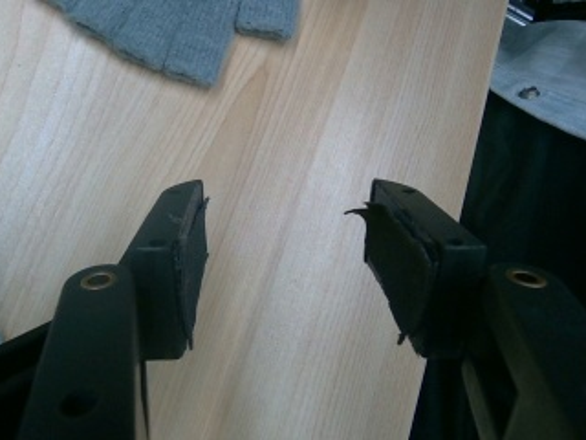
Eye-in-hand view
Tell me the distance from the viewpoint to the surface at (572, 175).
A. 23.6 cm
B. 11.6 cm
A
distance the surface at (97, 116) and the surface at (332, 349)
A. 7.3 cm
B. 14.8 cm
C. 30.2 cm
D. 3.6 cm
B
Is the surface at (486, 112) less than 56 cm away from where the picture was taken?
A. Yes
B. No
A
